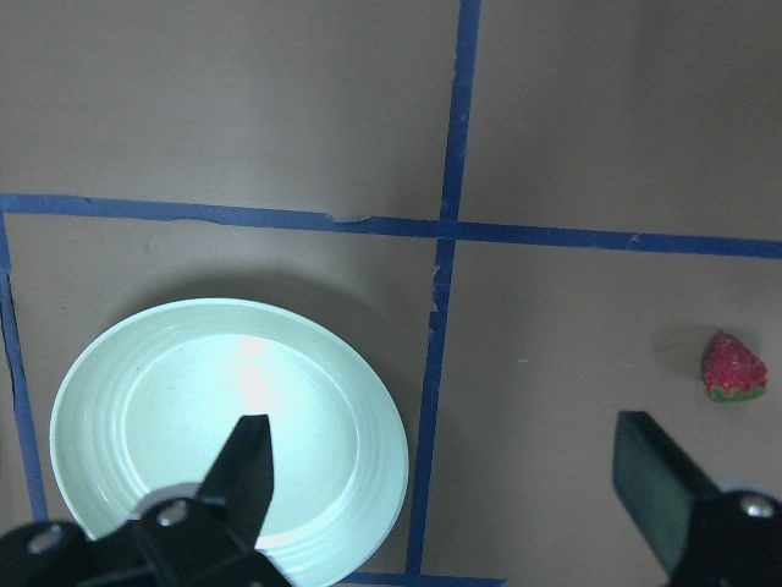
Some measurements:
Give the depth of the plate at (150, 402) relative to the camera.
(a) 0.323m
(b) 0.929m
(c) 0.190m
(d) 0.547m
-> a
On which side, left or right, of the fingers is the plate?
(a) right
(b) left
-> b
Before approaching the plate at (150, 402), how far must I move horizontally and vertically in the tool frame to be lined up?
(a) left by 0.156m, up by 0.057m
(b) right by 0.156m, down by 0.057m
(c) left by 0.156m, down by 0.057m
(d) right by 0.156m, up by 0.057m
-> c
